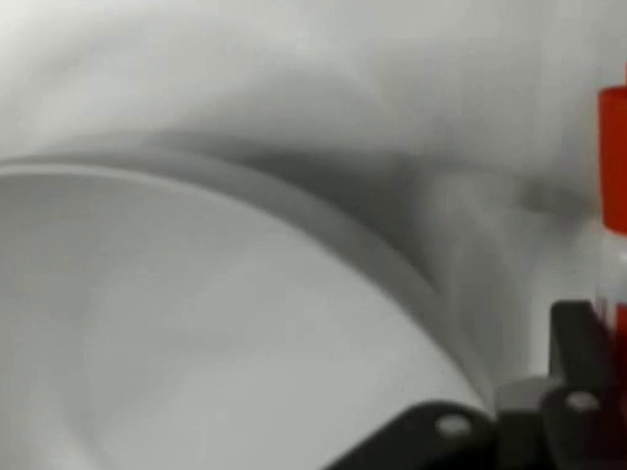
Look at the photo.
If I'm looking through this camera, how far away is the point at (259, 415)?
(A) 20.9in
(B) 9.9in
B
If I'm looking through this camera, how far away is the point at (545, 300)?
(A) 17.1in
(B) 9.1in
B
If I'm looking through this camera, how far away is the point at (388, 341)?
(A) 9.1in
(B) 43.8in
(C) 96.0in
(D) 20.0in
A
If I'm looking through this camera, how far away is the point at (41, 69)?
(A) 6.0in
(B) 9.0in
B
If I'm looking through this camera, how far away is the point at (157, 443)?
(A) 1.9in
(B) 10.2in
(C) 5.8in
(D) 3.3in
B
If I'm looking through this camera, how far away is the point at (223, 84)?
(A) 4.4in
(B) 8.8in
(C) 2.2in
B
